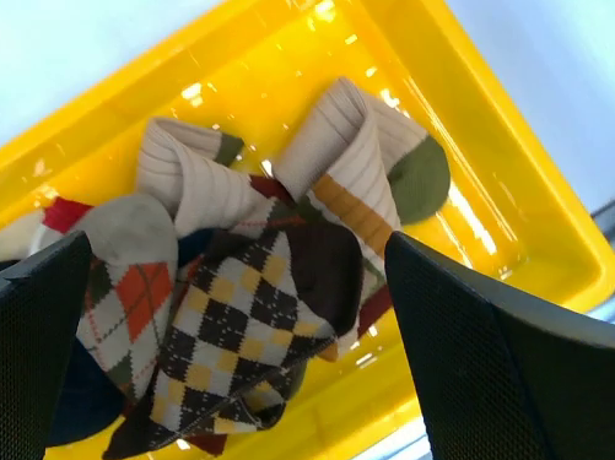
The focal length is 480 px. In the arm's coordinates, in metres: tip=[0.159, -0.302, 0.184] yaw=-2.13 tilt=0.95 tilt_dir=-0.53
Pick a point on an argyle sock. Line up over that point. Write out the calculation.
Argyle sock: pixel (262, 308)
Spot straight below the gripper: (247, 237)
Error right in the picture ≈ 0.009 m
Error up in the picture ≈ -0.038 m
Picture right, in the arm's axes = (cos(yaw), sin(yaw)) = (cos(-2.13), sin(-2.13)) = (-0.531, -0.848)
Picture up, in the arm's axes = (-sin(yaw), cos(yaw)) = (0.848, -0.531)
Move = error right · picture right + error up · picture up = 0.009 · (-0.531, -0.848) + (-0.038) · (0.848, -0.531) = (-0.037, 0.013) m
Target = tip + move = (0.159, -0.302) + (-0.037, 0.013) = (0.122, -0.289) m
Distance to move = √((-0.037)² + 0.013²) = 0.039 m
Lined up before the move (within 0.02 m)? 0.039 ≥ 0.02, so no
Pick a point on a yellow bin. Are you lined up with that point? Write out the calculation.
Yellow bin: pixel (351, 7)
Spot straight below the gripper: (247, 237)
Error right in the picture ≈ 0.069 m
Error up in the picture ≈ 0.150 m
Picture right, in the arm's axes = (cos(yaw), sin(yaw)) = (cos(-2.13), sin(-2.13)) = (-0.531, -0.848)
Picture up, in the arm's axes = (-sin(yaw), cos(yaw)) = (0.848, -0.531)
Move = error right · picture right + error up · picture up = 0.069 · (-0.531, -0.848) + 0.150 · (0.848, -0.531) = (0.091, -0.138) m
Target = tip + move = (0.159, -0.302) + (0.091, -0.138) = (0.250, -0.440) m
Distance to move = √(0.091² + (-0.138)²) = 0.165 m
Lined up (within 0.02 m)? 0.165 ≥ 0.02, so no
